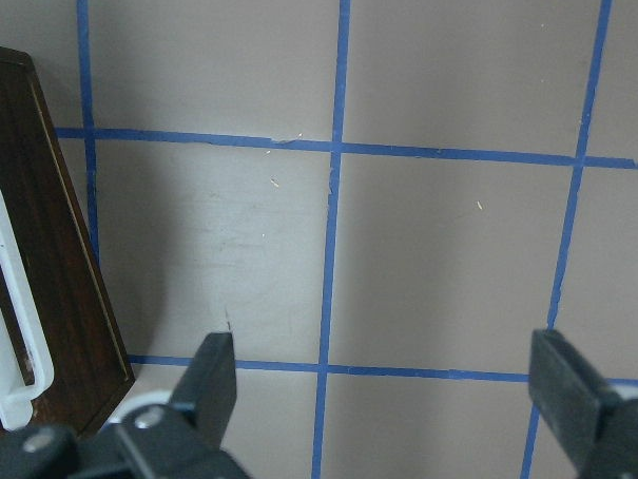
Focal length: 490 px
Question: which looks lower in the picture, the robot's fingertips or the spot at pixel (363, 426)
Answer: the spot at pixel (363, 426)

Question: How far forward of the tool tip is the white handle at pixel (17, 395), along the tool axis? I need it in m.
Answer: 0.16

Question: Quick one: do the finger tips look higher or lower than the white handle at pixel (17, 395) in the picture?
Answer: higher

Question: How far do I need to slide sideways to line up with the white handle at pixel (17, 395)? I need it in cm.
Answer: 25 left

